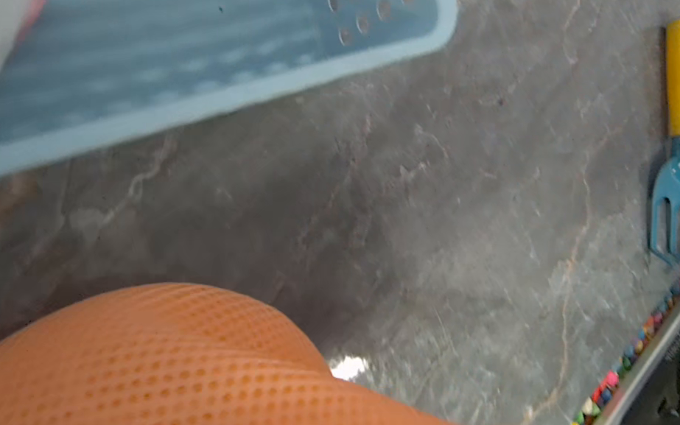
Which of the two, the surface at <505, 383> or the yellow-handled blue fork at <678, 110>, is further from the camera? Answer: yellow-handled blue fork at <678, 110>
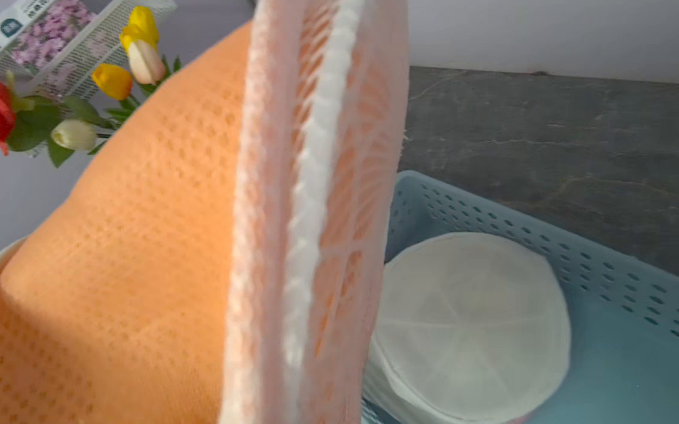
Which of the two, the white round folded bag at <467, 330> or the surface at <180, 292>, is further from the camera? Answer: white round folded bag at <467, 330>
